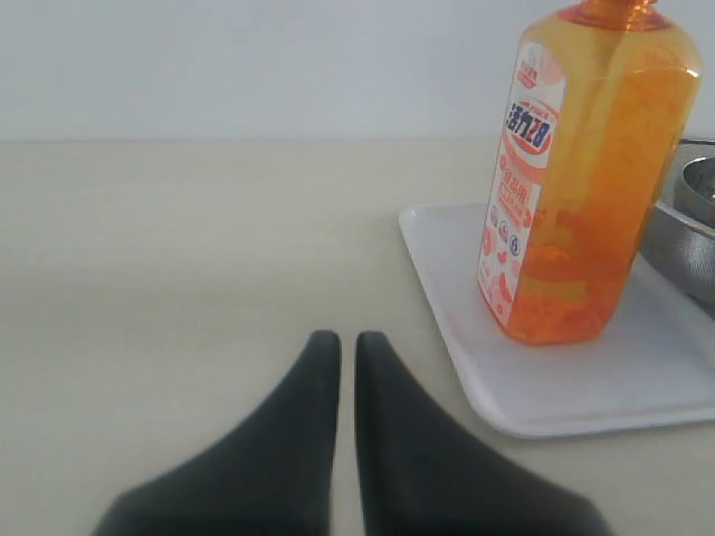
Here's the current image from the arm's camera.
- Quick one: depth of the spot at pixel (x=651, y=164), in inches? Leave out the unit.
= 12.1
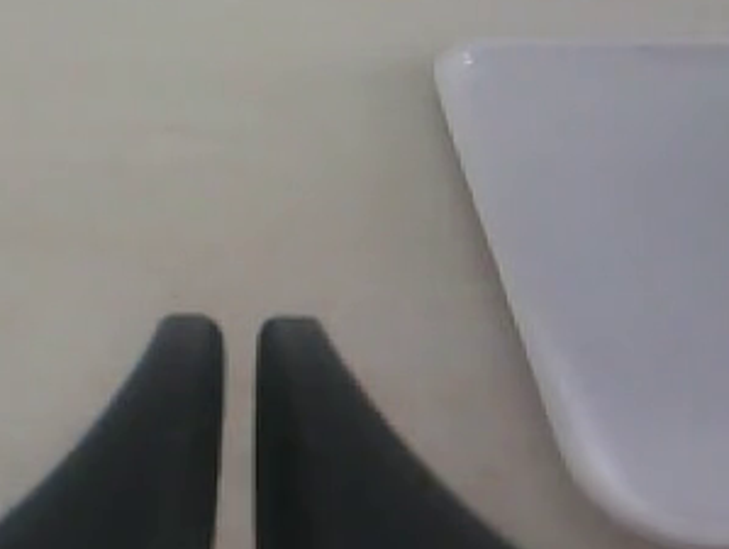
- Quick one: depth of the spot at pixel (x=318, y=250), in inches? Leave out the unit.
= 17.0
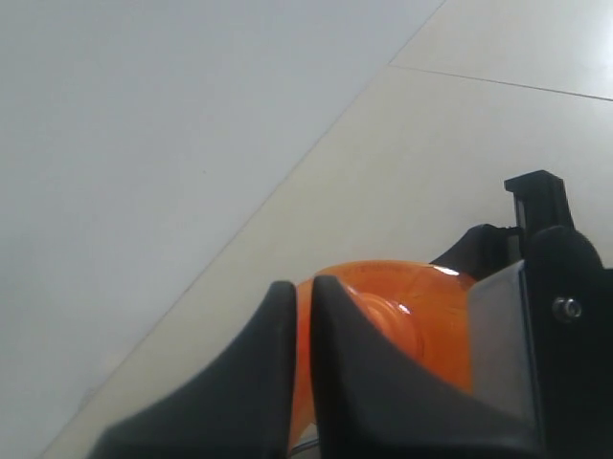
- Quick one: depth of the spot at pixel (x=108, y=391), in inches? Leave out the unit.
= 17.0
